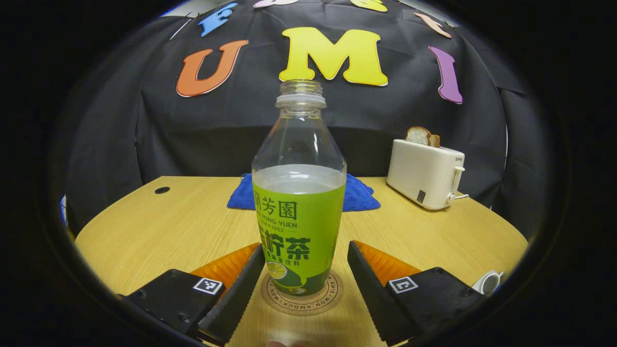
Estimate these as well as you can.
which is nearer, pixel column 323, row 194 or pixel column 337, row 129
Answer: Pixel column 323, row 194.
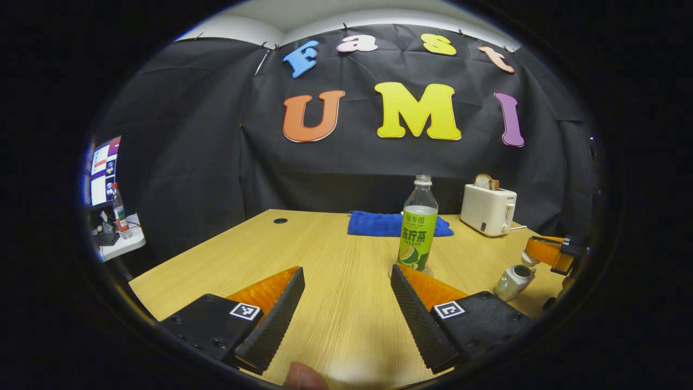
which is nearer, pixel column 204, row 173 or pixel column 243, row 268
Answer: Pixel column 243, row 268.
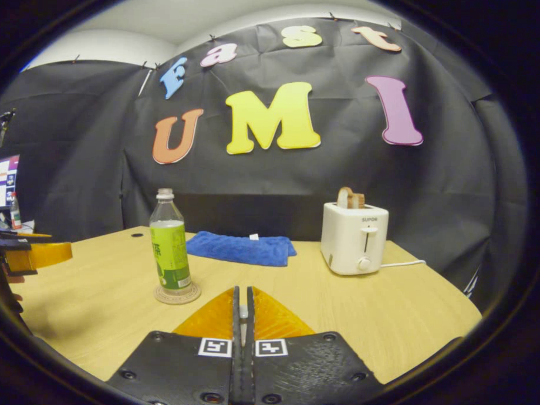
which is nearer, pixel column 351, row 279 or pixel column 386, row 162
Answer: Pixel column 351, row 279.
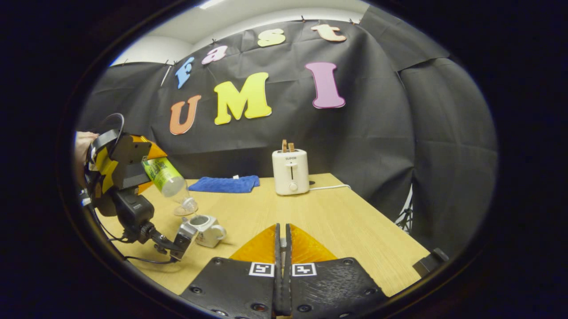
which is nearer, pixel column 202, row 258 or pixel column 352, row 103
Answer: Pixel column 202, row 258.
